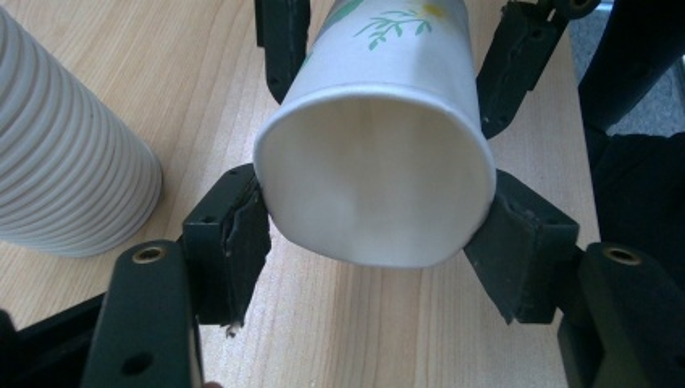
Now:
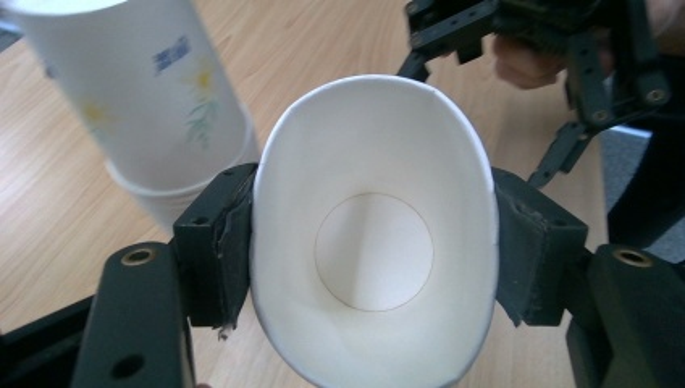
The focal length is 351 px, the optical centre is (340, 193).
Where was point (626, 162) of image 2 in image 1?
[583, 38]
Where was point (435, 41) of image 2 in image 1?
out of view
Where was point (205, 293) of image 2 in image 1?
on the gripper
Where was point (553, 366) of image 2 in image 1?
hidden
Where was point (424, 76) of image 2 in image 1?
out of view
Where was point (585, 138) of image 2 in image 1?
moved
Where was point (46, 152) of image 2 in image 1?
out of view
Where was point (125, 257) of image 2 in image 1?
on the gripper
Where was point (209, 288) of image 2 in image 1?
on the gripper
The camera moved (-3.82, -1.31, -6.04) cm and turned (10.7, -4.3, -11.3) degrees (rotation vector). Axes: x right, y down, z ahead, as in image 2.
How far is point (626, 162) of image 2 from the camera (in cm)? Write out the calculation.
In image 1: (583, 38)
Lens distortion: small
With the camera's turn undone = (583, 38) rotated by (-10.7, 4.3, 11.3) degrees = (630, 156)
Shift in y = 156 − 162 = -6 px, too small to triangulate
Depth by eye ≈ 108.6 cm
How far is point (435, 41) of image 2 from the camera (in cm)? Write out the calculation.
In image 1: out of view, so can't triangulate
Depth by eye ≈ 20.0 cm
